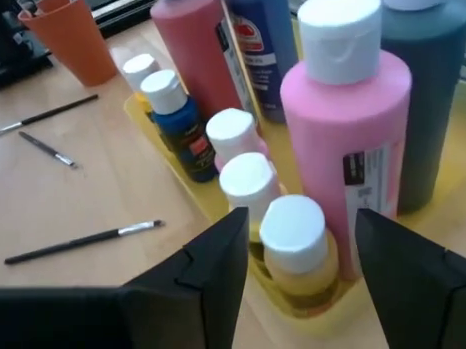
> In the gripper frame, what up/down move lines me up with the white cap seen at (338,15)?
Up by 6.4 cm
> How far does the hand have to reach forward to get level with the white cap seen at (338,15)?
Approximately 1.4 cm
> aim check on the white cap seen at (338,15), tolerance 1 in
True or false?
False
